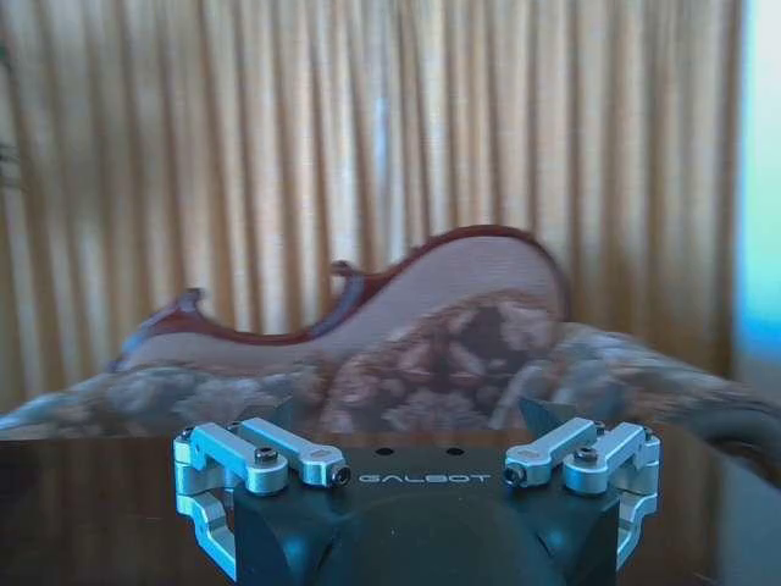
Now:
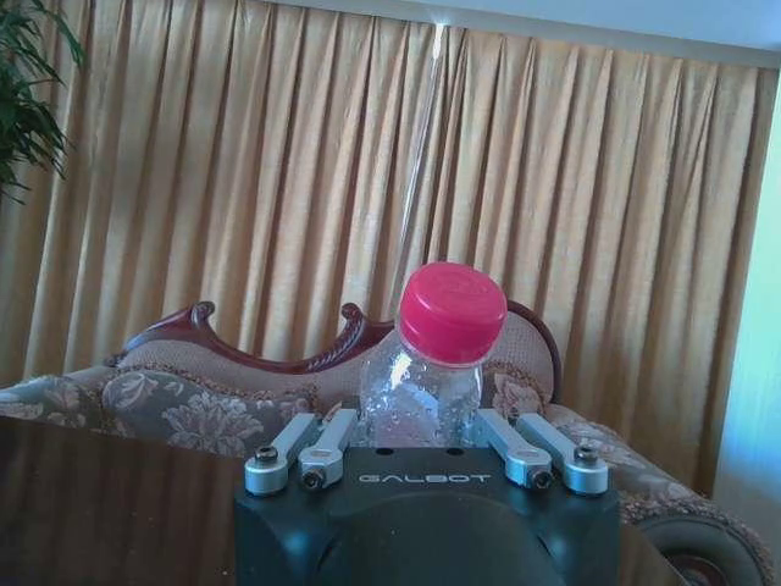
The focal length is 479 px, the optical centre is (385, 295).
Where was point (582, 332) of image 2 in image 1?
[582, 244]
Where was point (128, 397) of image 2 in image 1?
[134, 399]
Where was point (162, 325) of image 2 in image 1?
[156, 321]
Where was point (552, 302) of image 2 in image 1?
[545, 220]
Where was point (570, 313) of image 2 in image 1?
[566, 227]
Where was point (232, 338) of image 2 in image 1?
[231, 320]
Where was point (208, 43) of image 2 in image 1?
[134, 15]
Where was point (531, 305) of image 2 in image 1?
[525, 228]
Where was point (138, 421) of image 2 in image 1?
[150, 420]
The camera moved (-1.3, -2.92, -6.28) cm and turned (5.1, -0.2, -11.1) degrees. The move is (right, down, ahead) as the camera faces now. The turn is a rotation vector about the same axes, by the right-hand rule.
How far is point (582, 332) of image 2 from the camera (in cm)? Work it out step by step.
In image 1: (582, 244)
Lens distortion: small
Corrected for the turn = (582, 244) rotated by (-5.1, 0.2, 11.1) degrees = (586, 325)
Parallax in y = 325 - 332 = -7 px, too small to triangulate
Depth by eye ~ 233.0 cm
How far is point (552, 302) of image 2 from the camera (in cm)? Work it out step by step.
In image 1: (545, 220)
Lens distortion: small
Corrected for the turn = (545, 220) rotated by (-5.1, 0.2, 11.1) degrees = (553, 295)
Parallax in y = 295 - 302 = -7 px, too small to triangulate
Depth by eye ~ 233.7 cm
